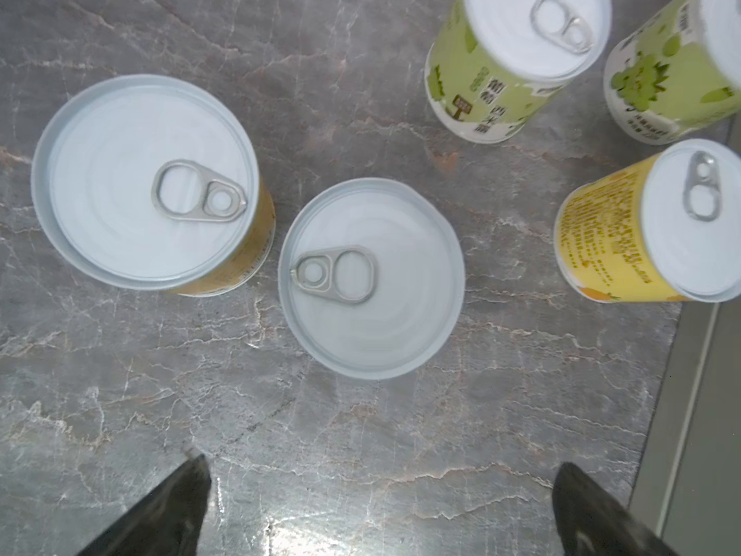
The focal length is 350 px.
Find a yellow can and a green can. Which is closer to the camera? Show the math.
Yellow can: at (145, 185), depth ≈ 12.9 cm
Green can: at (515, 39), depth ≈ 16.1 cm
Comparison: 12.9 < 16.1
Closer to the camera: yellow can
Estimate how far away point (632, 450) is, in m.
0.221
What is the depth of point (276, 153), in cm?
19.7
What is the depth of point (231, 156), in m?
0.135
